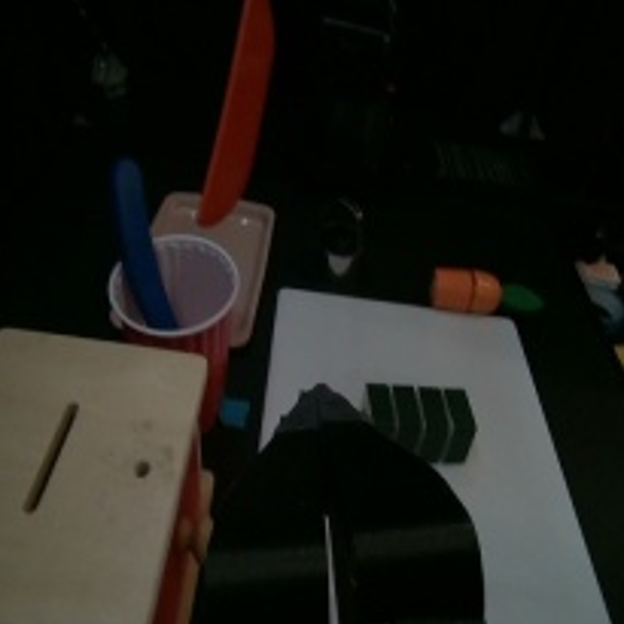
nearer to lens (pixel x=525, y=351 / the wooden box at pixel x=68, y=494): The wooden box at pixel x=68, y=494
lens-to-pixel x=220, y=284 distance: 415 mm
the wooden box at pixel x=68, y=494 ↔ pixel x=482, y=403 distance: 374 mm
